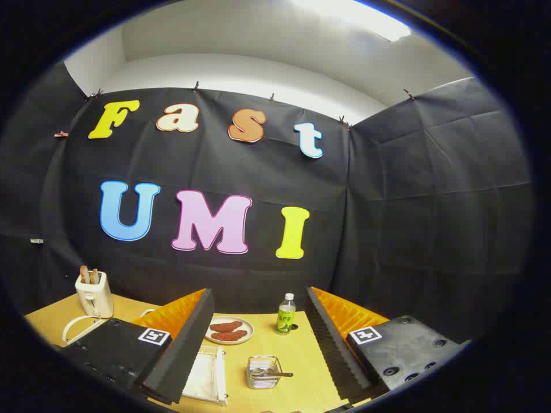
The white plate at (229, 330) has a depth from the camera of 52.4 centimeters.
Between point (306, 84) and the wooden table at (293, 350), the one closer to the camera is the wooden table at (293, 350).
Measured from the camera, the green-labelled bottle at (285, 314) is 53.8 centimeters away.
